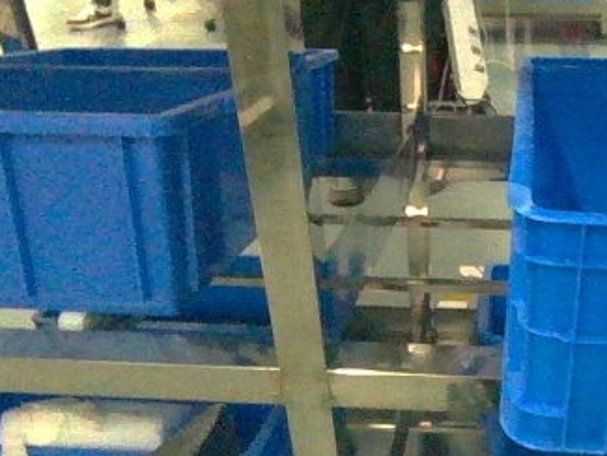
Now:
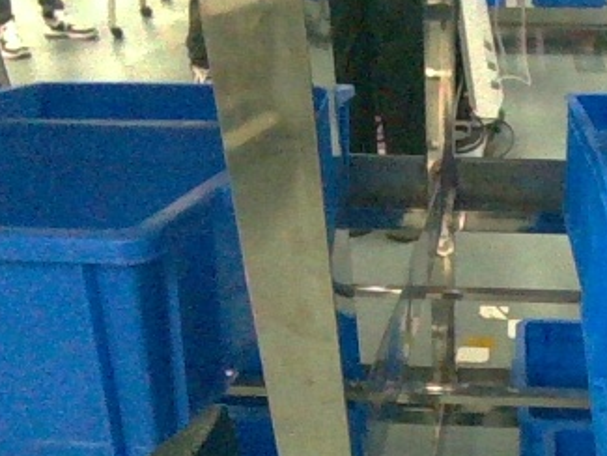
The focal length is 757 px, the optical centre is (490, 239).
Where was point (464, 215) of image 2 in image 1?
[439, 167]
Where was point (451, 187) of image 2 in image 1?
[422, 139]
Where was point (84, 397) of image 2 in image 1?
[119, 245]
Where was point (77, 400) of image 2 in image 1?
[114, 248]
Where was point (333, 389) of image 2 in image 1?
[298, 206]
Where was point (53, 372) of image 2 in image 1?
[96, 225]
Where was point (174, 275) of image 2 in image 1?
[186, 155]
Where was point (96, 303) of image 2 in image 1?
[129, 170]
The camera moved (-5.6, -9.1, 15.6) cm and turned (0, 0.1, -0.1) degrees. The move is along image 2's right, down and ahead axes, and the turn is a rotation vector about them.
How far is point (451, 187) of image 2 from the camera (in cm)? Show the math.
Match in image 1: (422, 139)
Lens distortion: small
Corrected for the turn = (422, 139) rotated by (0, -0.1, 0.1) degrees = (421, 139)
Disparity in y = 139 − 187 = -48 px
Pixels from centre = 139 − 239 = -100 px
Depth = (focal length × move down − pixels from centre × move ahead) / disparity = (757 × (-9.1) − (-100) × 15.6) / (-48) = (-6888.7 − (-1560)) / (-48) = -5328.7 / (-48) = 111.0 cm
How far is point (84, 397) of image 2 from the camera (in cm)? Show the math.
Match in image 1: (119, 245)
Lens distortion: small
Corrected for the turn = (119, 245) rotated by (0, -0.1, 0.1) degrees = (117, 244)
Disparity in y = 244 − 397 = -153 px
Pixels from centre = 244 − 239 = 5 px
Depth = (focal length × move down − pixels from centre × move ahead) / disparity = (757 × (-9.1) − 5 × 15.6) / (-153) = (-6888.7 − 78) / (-153) = -6966.7 / (-153) = 45.5 cm
